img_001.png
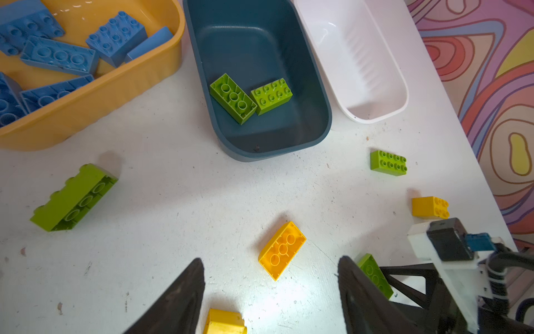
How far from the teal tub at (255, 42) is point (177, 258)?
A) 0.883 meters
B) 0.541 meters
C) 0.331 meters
C) 0.331 meters

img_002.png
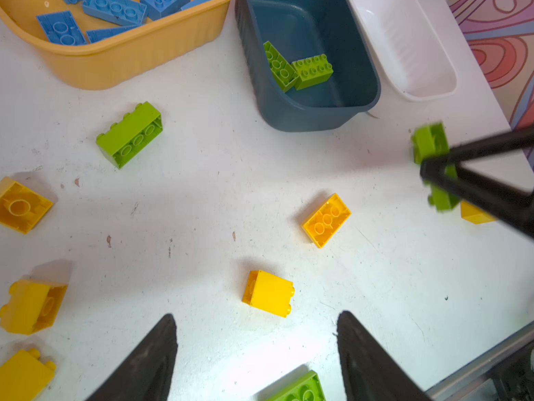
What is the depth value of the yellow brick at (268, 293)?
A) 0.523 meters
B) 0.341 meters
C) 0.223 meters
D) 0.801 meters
C) 0.223 meters

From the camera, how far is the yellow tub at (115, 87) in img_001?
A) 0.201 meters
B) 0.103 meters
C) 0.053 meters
A) 0.201 meters

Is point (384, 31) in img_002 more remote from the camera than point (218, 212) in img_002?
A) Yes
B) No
A) Yes

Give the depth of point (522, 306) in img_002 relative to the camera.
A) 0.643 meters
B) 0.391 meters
B) 0.391 meters

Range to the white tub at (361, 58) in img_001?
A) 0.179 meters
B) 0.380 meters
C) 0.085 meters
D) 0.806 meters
B) 0.380 meters

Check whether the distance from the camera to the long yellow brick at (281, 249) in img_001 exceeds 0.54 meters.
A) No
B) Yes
A) No

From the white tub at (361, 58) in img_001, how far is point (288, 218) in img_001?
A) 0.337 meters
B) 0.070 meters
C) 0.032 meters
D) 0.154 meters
A) 0.337 meters

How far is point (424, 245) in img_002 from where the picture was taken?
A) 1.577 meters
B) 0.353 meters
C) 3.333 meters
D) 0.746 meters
B) 0.353 meters

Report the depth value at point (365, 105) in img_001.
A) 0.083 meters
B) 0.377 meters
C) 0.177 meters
B) 0.377 meters

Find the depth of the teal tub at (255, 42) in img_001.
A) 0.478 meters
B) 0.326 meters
B) 0.326 meters

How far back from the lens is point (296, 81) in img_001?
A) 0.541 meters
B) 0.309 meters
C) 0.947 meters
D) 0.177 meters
B) 0.309 meters

